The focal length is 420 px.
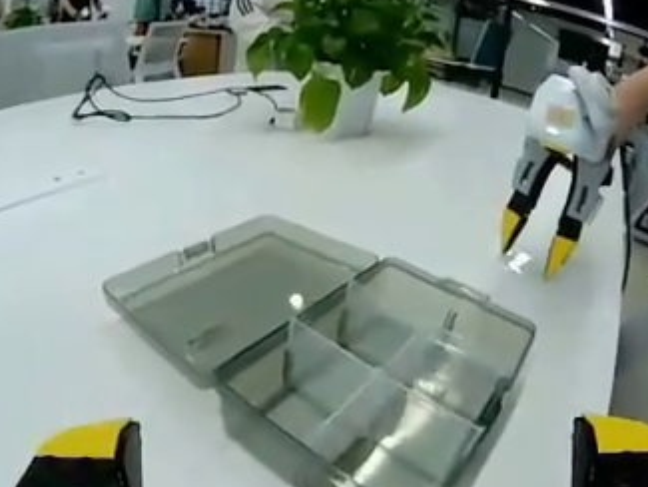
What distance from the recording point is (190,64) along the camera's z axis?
3.931 m

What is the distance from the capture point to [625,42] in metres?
4.092

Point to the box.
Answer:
(373,372)

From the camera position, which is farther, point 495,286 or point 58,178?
point 58,178

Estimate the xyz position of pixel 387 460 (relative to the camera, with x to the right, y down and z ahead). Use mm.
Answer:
(32, 114, 198)

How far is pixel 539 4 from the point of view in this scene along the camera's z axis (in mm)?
4414

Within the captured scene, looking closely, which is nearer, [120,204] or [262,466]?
[262,466]

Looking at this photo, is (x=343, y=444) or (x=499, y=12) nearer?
(x=343, y=444)

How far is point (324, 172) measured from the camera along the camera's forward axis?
556 mm

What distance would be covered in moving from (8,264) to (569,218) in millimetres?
512

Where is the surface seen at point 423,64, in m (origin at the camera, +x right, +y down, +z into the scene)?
(0.163, -0.299, 0.646)

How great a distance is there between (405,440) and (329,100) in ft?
1.806

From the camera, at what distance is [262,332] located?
9.28 inches

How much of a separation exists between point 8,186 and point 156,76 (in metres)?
2.528

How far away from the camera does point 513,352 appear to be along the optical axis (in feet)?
0.758

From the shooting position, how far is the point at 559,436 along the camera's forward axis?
0.214m

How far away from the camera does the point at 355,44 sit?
61.7cm

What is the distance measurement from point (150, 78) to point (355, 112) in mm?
2371
